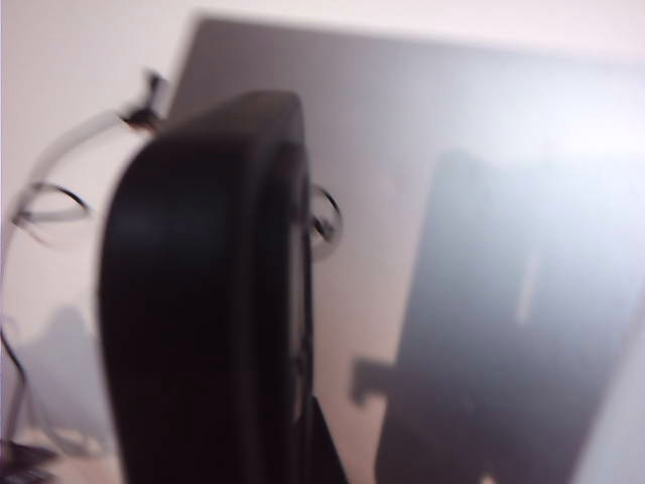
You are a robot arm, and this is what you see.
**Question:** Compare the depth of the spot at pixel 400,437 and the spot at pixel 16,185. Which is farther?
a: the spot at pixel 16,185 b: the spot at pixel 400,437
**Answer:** a

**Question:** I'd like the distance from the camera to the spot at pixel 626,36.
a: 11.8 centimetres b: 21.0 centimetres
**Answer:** b

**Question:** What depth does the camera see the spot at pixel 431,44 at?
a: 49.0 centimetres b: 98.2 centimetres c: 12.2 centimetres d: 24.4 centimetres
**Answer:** d

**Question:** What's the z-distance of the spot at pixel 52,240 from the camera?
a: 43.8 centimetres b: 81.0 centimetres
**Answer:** a

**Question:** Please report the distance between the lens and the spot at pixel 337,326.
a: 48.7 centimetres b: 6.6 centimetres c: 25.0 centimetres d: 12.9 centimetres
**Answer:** c

